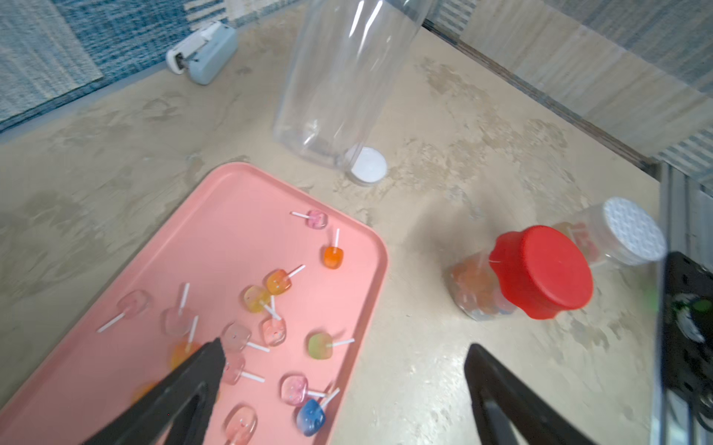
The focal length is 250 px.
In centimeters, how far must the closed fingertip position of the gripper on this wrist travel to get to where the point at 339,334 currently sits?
15.3

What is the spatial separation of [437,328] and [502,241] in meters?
0.106

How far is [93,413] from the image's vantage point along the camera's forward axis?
184 millimetres

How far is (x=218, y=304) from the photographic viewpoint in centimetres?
22.9

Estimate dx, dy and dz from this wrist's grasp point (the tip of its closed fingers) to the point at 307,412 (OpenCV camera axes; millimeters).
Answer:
(-30, 100, 108)

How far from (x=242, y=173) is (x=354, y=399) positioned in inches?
9.70

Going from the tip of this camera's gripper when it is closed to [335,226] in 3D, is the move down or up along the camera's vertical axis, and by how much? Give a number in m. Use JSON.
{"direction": "up", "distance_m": 0.039}

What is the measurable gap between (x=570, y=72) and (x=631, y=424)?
1.674ft

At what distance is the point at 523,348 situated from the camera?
26.5cm

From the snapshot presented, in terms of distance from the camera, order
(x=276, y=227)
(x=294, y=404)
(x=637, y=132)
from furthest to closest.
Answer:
(x=637, y=132), (x=276, y=227), (x=294, y=404)

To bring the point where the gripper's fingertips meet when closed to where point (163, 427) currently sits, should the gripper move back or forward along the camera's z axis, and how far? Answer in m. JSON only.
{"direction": "back", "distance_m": 0.035}

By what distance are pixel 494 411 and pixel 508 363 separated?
22.2 cm

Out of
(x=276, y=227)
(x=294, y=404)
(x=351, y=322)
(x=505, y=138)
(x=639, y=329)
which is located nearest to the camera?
(x=294, y=404)

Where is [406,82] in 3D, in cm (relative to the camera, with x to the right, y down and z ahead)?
(10.7, -21.6, 43.1)

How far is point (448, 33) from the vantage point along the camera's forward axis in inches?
21.42

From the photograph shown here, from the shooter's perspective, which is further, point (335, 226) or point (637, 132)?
point (637, 132)

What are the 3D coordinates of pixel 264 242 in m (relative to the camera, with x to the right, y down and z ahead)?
(-0.084, 0.026, 0.263)

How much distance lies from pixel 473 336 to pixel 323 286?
0.165m

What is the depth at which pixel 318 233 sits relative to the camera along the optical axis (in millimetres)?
277

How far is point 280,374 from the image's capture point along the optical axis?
8.46 inches

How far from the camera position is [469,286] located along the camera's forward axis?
0.811 feet

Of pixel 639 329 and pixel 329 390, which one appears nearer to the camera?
pixel 329 390

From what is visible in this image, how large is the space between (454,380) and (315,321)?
0.144 m

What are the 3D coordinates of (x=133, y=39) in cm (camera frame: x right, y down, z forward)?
(-28.8, -22.6, 34.1)

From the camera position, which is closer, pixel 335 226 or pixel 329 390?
pixel 329 390

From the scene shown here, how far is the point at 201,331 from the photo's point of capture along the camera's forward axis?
218 mm

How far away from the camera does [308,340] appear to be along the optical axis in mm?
230
